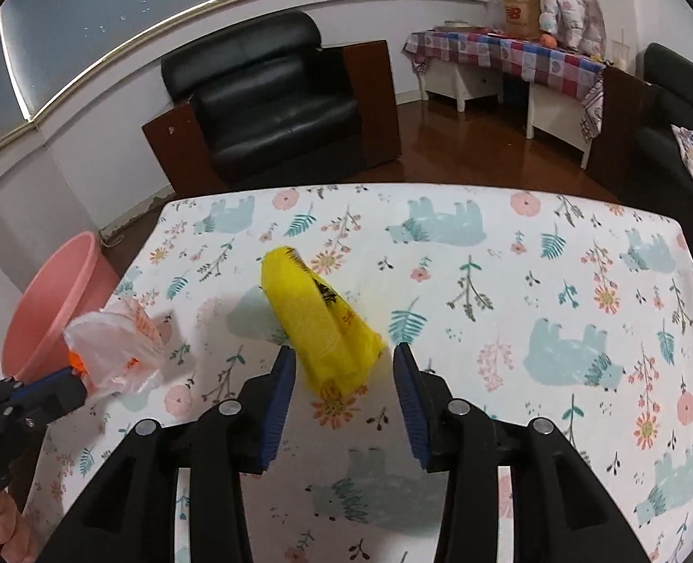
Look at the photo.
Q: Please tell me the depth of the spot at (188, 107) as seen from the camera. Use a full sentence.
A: The camera depth at the spot at (188, 107) is 698 mm.
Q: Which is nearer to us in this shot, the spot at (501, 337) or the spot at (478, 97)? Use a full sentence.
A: Of the spot at (501, 337) and the spot at (478, 97), the shallower in depth is the spot at (501, 337).
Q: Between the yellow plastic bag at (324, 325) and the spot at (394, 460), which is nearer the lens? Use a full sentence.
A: Weighing the spot at (394, 460) against the yellow plastic bag at (324, 325) for camera distance, the nearer is the spot at (394, 460).
